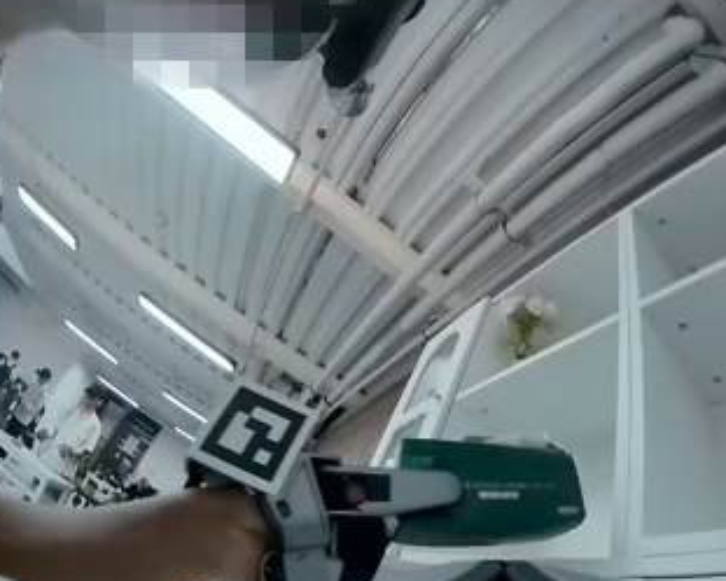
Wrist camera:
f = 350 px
Estimate the real-world distance between the spot at (463,516) and the spot at (367,332). In meters, please.

2.15 m.

The pack located at (484,493) or the spot at (367,332): which one is nearer the camera?

The pack located at (484,493).

Please tell me the depth of the spot at (353,386) as seen from the camera. In meters, please.

2.89 m.

the depth at the spot at (388,243)? In meters, please.

2.25 m.

Can you tell how far the spot at (451,87) is from the camera? In meters, please.

1.62 m.

Under 0.3 m from the camera, the spot at (496,484)?

Yes.

Estimate the camera's range to the spot at (271,365). In meters, please.

4.35 m.

Give me the range from the camera to the spot at (463,516). In meters, please.

0.21 m.

